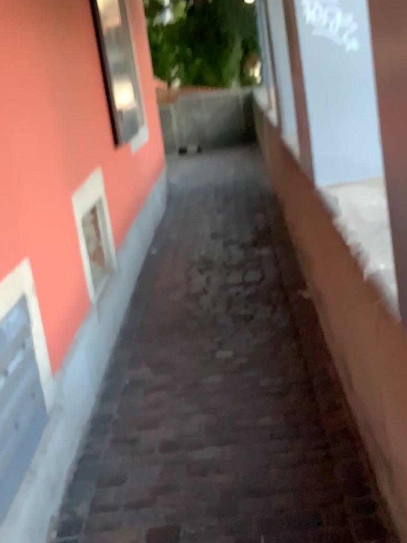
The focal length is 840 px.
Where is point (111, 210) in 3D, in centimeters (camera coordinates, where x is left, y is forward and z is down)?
(52, 472, -34)

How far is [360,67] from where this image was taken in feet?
10.7

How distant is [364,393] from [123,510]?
2.81ft

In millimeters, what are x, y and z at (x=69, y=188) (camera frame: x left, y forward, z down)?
(557, 3464, -347)

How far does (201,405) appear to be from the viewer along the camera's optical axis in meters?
3.16

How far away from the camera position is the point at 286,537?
2.28m

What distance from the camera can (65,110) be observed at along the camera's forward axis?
360 cm

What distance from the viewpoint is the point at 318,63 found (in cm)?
336

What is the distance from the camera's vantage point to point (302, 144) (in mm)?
3415

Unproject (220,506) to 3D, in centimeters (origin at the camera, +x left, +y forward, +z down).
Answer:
(-5, 247, 69)

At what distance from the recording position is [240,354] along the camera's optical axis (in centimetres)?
360

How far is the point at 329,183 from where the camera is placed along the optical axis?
3.24 metres

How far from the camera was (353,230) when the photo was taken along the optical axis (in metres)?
2.85

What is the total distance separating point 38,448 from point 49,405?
23cm
